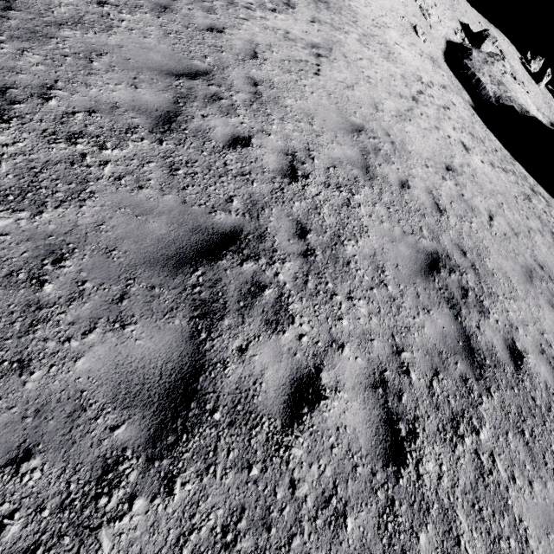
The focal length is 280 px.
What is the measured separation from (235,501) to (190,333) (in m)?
1.37

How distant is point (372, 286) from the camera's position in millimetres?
4070

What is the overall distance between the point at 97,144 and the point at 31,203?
4.03 ft

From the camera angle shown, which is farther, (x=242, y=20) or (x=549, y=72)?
(x=549, y=72)

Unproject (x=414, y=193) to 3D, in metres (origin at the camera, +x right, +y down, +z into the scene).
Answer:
(3.26, -1.98, 6.58)

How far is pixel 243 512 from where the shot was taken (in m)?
2.03

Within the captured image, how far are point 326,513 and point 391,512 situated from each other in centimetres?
65

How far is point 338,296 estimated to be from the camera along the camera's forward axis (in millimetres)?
3656

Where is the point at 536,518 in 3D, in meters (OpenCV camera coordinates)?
(2.78, 2.59, 2.97)

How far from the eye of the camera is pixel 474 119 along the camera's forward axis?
2183 centimetres

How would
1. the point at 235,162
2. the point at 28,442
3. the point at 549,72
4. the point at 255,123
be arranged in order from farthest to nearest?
1. the point at 549,72
2. the point at 255,123
3. the point at 235,162
4. the point at 28,442

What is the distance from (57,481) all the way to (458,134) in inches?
678

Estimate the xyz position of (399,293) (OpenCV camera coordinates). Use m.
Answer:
(1.87, 0.26, 4.23)

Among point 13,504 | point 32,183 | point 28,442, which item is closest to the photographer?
point 13,504

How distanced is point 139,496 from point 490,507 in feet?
11.0

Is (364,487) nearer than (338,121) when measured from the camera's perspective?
Yes

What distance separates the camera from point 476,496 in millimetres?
2832

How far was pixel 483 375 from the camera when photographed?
396 cm

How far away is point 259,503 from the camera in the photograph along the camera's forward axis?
6.89 ft

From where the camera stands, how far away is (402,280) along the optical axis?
4.46 metres

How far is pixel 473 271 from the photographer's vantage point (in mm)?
5680

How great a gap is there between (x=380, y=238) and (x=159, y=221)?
3618 millimetres

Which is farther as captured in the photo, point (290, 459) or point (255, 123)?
point (255, 123)
